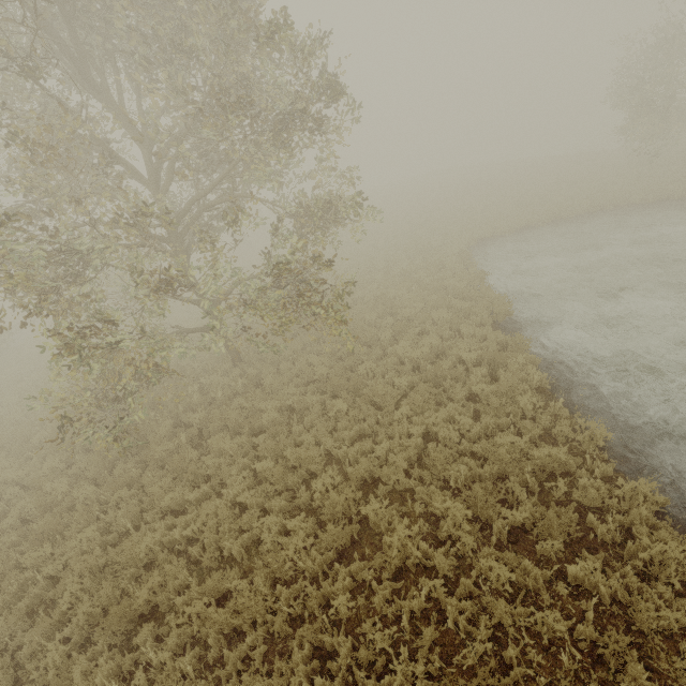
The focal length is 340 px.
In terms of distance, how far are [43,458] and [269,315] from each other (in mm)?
9765

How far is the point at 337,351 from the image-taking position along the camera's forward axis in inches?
466

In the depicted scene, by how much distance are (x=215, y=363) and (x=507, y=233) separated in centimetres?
1679

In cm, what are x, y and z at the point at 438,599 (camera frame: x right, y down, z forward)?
(146, 391, 523)

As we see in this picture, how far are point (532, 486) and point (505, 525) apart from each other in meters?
1.11

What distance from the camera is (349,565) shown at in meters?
5.98

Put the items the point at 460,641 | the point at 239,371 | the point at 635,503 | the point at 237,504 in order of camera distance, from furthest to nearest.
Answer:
the point at 239,371
the point at 237,504
the point at 635,503
the point at 460,641

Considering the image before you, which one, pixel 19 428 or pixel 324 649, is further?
pixel 19 428

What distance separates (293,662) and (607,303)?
42.1 ft

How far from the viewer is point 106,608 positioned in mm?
6309

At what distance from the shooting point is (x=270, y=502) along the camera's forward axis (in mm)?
7285

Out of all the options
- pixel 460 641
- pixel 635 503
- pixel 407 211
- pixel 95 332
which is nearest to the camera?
pixel 460 641

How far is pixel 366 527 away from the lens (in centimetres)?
650

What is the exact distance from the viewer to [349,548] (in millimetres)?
6242

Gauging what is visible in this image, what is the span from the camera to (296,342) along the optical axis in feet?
41.0

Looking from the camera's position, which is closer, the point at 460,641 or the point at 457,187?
the point at 460,641

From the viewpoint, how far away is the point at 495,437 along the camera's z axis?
6934mm

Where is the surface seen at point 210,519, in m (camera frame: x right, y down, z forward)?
(-2.72, 3.62, 7.05)

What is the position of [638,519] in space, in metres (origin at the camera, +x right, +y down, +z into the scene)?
(4.51, 2.69, 5.24)

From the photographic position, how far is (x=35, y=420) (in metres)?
13.2

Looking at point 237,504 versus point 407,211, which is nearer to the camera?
point 237,504

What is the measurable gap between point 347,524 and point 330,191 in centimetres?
979
